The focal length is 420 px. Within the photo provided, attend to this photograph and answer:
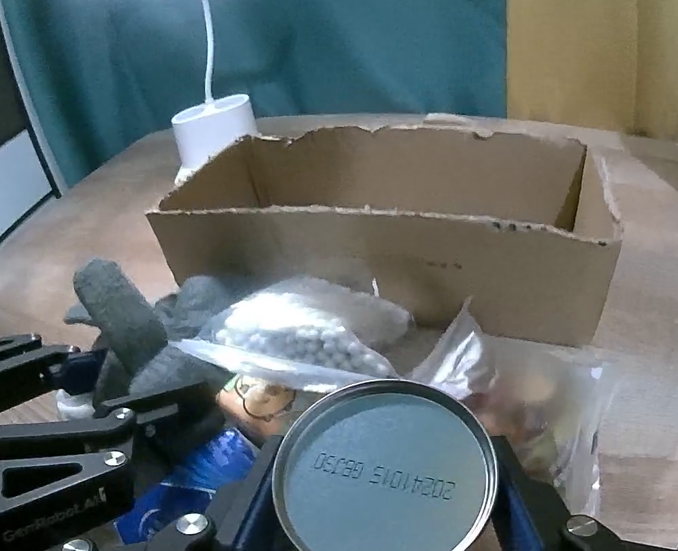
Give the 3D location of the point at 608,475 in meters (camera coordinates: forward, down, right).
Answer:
(0.132, 0.080, 0.110)

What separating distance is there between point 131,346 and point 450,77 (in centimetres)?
46.5

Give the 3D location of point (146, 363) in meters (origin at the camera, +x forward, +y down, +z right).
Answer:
(0.166, 0.035, -0.084)

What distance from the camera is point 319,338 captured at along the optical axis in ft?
0.457

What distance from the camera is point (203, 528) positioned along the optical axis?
6.8 cm

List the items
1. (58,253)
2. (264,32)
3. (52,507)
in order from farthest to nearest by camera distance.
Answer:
1. (264,32)
2. (58,253)
3. (52,507)

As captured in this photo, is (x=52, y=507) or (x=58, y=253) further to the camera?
(x=58, y=253)

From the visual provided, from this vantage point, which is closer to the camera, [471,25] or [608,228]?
[608,228]

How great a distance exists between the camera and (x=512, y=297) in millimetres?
180

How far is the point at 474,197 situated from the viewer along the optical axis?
27.3 centimetres

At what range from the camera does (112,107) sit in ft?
2.045

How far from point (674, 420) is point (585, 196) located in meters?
0.139

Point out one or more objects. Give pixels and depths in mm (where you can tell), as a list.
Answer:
- open cardboard box (391,256): 191 mm
- clear snack bag (534,391)
- glove (119,303): 166 mm
- upright orange-labelled can (385,479): 85 mm

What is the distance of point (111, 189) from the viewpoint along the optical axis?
1.611ft

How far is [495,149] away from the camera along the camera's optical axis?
25.1 cm

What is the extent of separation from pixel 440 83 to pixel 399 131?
26.4cm

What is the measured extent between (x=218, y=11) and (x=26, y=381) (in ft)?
1.769

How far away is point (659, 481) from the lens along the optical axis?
12.1cm
